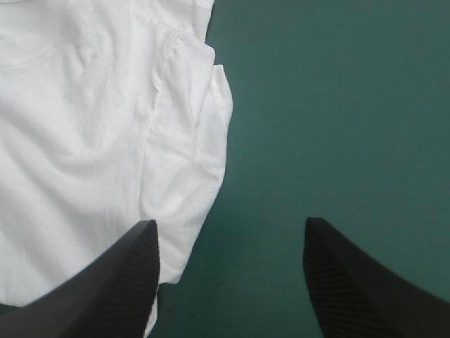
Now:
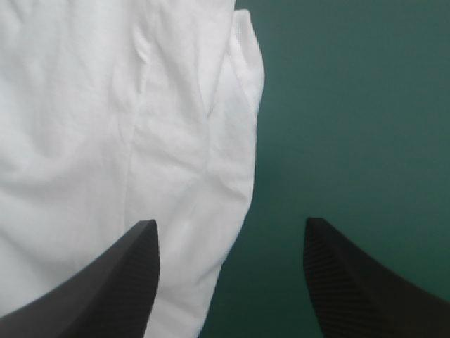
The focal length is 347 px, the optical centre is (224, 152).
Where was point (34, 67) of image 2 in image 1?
[90, 93]
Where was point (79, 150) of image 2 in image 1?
[113, 143]
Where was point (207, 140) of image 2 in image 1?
[195, 139]
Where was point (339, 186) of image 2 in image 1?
[282, 175]
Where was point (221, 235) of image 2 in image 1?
[201, 197]
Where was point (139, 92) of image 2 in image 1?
[153, 110]
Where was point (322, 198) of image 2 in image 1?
[271, 183]
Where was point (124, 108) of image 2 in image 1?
[143, 119]
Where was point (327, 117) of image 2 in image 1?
[273, 130]
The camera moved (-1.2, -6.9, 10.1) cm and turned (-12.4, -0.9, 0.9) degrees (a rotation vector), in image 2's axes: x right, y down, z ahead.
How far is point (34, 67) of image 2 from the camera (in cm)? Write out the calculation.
Same point in image 1: (90, 93)
Lens distortion: small
With the camera's turn undone = (90, 93) rotated by (12.4, 0.9, -0.9) degrees = (87, 14)
Disparity in x = 87 - 34 = 53 px
Pixels from centre = 87 - 224 = -137 px
Depth = (focal length * move right - pixels from centre * move ahead) / disparity = (347 * (-1.2) - (-137) * 10.1) / 53 = (-416.4 - (-1383.7)) / 53 = 967.3 / 53 = 18.3 cm
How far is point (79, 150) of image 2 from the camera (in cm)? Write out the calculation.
Same point in image 1: (113, 143)
Lens distortion: small
With the camera's turn undone = (113, 143) rotated by (12.4, 0.9, -0.9) degrees = (115, 68)
Disparity in y = 68 - 150 = -82 px
Pixels from centre = 68 - 152 = -84 px
Depth = (focal length * move down - pixels from centre * move ahead) / disparity = (347 * (-6.9) - (-84) * 10.1) / (-82) = (-2394.3 - (-848.4)) / (-82) = -1545.9 / (-82) = 18.9 cm
